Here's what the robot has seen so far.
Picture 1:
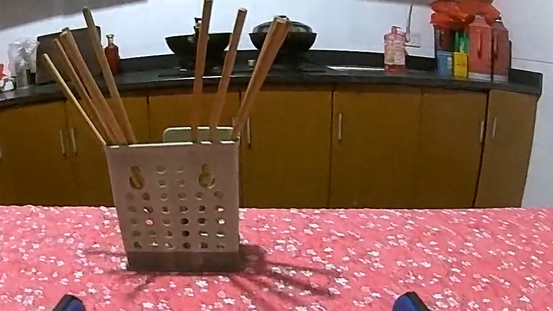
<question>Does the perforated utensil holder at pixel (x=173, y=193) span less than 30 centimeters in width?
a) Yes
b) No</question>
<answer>a</answer>
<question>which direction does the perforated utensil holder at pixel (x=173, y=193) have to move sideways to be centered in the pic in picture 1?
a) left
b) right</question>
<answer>b</answer>
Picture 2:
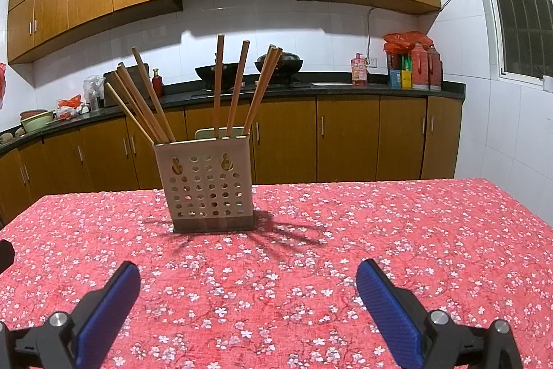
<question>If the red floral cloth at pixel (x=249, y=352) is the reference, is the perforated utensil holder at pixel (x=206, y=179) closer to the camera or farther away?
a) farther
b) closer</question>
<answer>a</answer>
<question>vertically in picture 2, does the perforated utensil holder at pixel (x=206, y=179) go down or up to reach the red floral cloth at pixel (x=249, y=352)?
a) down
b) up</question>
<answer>a</answer>
